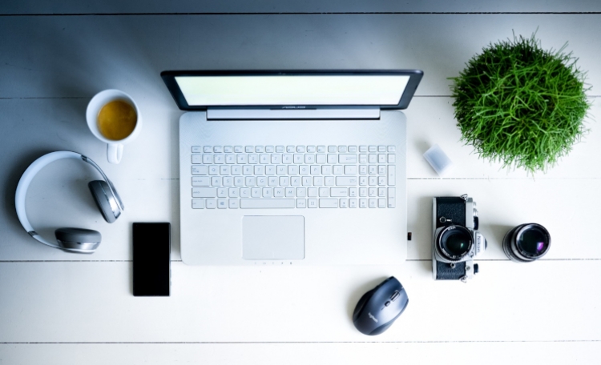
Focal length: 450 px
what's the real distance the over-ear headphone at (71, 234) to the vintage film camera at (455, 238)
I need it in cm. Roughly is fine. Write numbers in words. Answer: Sixty-three centimetres.
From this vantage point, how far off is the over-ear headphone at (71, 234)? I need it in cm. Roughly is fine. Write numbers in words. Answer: Seventy-two centimetres.
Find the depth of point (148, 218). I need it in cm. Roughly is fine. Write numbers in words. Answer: Seventy-nine centimetres.
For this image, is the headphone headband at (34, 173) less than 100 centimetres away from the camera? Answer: Yep.
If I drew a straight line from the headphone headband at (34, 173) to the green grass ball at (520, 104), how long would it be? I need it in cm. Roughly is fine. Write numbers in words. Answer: Eighty centimetres.
